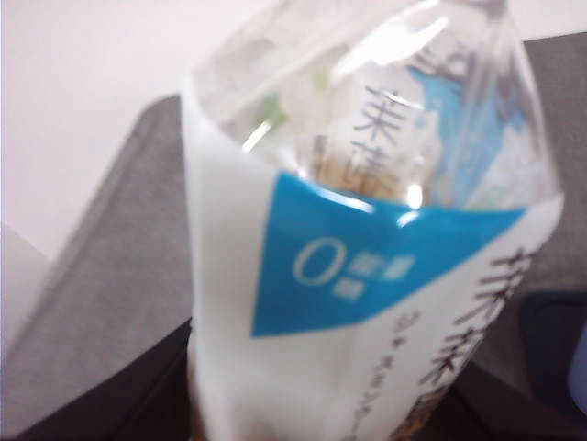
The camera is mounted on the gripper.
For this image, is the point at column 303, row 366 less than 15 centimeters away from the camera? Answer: Yes
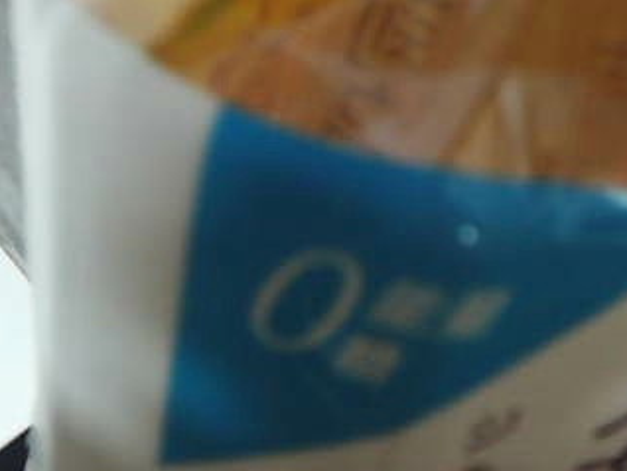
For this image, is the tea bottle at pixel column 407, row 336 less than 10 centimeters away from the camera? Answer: Yes
